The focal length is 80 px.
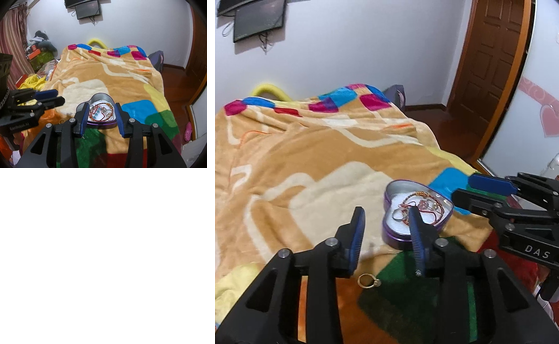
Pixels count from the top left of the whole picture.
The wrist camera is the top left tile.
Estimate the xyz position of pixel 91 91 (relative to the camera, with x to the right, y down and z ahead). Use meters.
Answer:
(-0.035, 0.022, 0.283)

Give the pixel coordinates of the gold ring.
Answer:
[62,121]

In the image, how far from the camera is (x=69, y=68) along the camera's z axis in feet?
1.292

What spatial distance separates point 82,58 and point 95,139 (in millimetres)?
549

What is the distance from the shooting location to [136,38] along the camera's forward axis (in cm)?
108.8

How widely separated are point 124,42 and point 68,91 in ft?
4.269

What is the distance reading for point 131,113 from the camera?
19.5 cm

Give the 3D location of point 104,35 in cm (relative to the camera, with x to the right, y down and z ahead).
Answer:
(6.2, -85.8, 117.3)

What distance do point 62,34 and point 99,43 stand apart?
80.9cm

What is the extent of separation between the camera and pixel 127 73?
340 millimetres

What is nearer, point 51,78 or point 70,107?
point 70,107

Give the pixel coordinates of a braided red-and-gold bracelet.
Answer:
(102,112)

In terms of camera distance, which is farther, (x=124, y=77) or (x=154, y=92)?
(x=124, y=77)

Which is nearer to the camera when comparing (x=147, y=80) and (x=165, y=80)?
(x=147, y=80)

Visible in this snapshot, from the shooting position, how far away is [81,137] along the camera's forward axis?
0.211ft

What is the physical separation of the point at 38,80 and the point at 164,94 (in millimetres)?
1569

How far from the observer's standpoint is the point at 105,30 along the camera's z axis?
1.108m

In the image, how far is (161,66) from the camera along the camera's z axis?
1.015 metres

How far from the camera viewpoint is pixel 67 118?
20.5 centimetres
